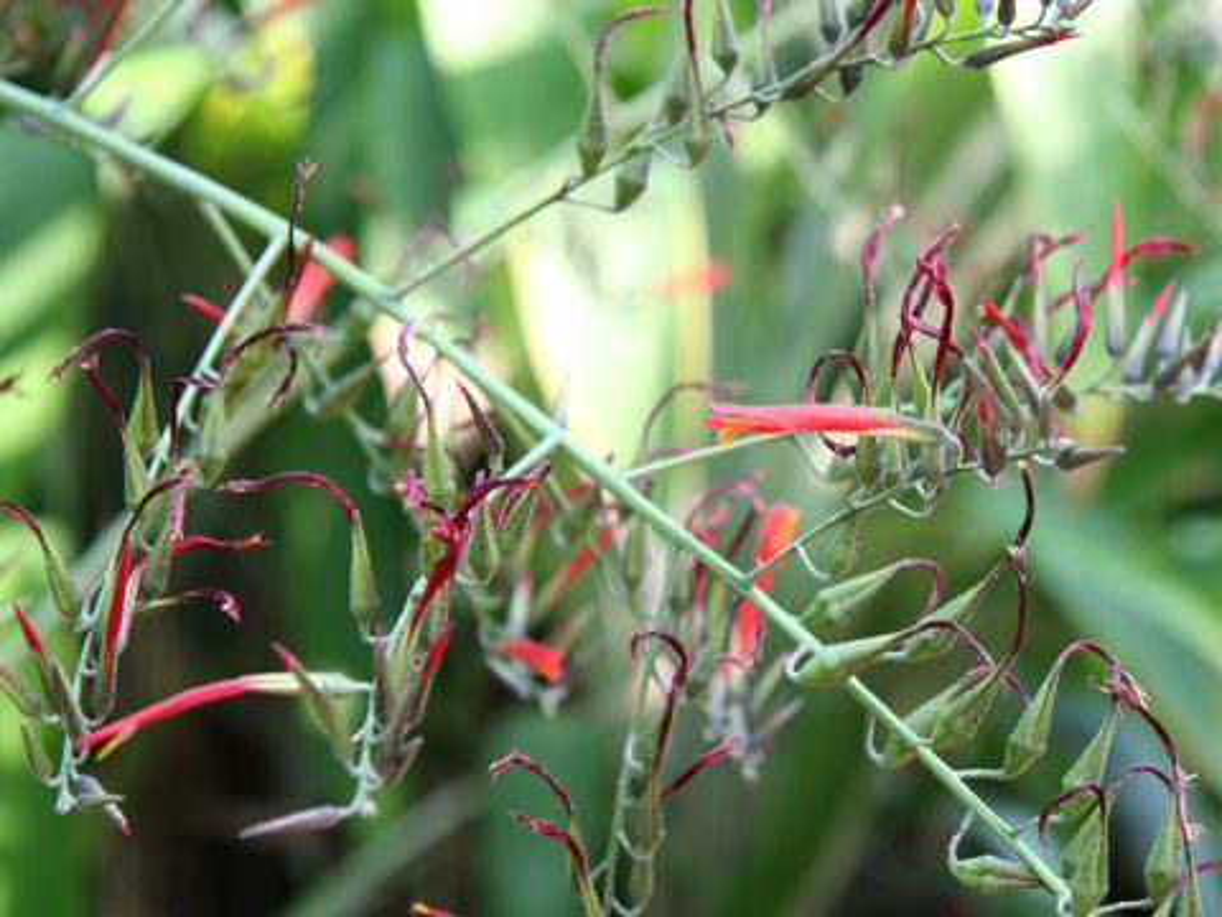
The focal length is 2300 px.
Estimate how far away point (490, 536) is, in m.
0.264
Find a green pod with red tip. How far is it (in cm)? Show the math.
Location: (1090, 765)
Edges: (1065, 816), (1118, 704)
Span in pixels = √((1118 − 1065)² + (816 − 704)²) = 124 px
True span ≈ 1.4 cm
Depth = focal length × true span / span in pixels = 2300 × 1.4 / 124 = 26.0 cm
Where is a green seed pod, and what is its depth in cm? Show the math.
Location: (945, 717)
Edges: (879, 765), (999, 678)
Span in pixels = √((999 − 879)² + (765 − 678)²) = 148 px
True span ≈ 1.7 cm
Depth = focal length × true span / span in pixels = 2300 × 1.7 / 148 = 26.4 cm
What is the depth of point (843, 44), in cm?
27.7
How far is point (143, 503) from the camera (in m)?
0.263
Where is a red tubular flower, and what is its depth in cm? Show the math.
Location: (805, 421)
Edges: (706, 419), (927, 434)
Span in pixels = √((927 − 706)² + (434 − 419)²) = 222 px
True span ≈ 2.5 cm
Depth = focal length × true span / span in pixels = 2300 × 2.5 / 222 = 25.9 cm
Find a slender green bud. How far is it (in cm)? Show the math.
Location: (362, 579)
Edges: (357, 515), (365, 632)
Span in pixels = √((365 − 357)² + (632 − 515)²) = 117 px
True span ≈ 1.4 cm
Depth = focal length × true span / span in pixels = 2300 × 1.4 / 117 = 27.5 cm
